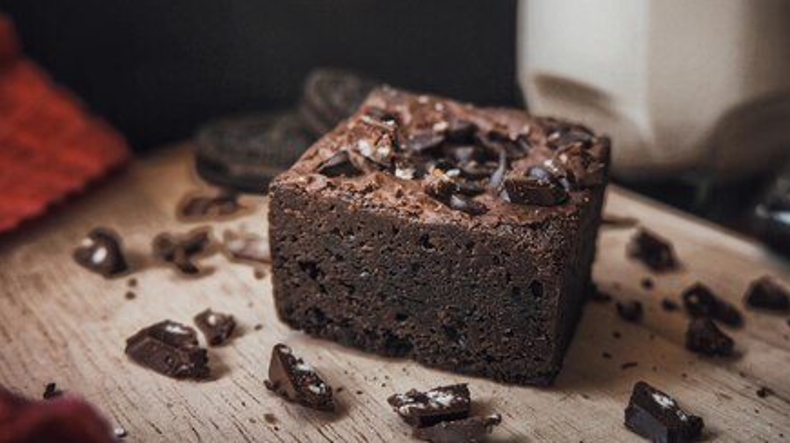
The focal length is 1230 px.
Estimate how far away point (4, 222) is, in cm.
27.0
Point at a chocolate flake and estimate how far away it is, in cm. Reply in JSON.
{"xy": [169, 351], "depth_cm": 22.4}
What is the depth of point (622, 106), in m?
0.313
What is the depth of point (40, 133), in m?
0.298
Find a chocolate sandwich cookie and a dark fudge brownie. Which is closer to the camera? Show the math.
Chocolate sandwich cookie: pixel (249, 149), depth ~ 30.3 cm
Dark fudge brownie: pixel (440, 233), depth ~ 22.2 cm
Depths: 22.2 < 30.3
Answer: dark fudge brownie
